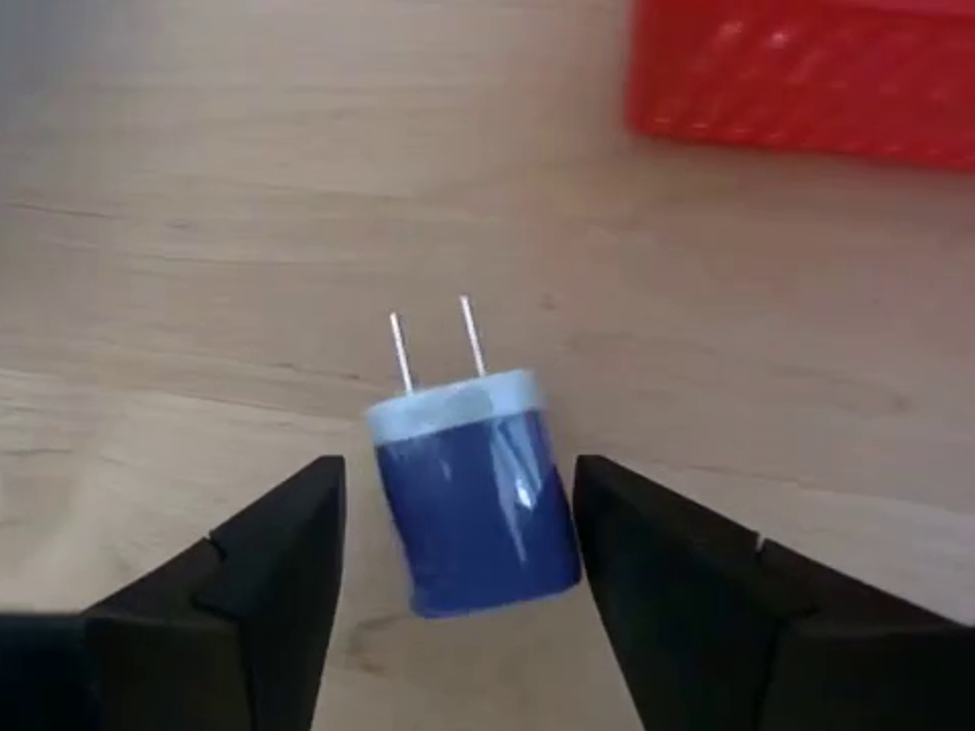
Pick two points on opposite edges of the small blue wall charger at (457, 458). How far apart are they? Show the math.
True span ≈ 2.8 cm
Endpoints: (381, 477), (546, 436)
Span in pixels = sqrt((546 - 381)^2 + (477 - 436)^2) = 170 px
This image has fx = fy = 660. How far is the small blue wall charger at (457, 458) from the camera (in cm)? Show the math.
Distance = focal length * true span / span in pixels = 660 * 2.8 / 170 = 10.9 cm
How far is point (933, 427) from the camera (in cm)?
12.4
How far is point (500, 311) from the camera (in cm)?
13.5
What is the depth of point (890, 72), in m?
0.098
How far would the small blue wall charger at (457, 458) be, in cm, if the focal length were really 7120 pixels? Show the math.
Distance = focal length * true span / span in pixels = 7120 * 2.8 / 170 = 117.3 cm
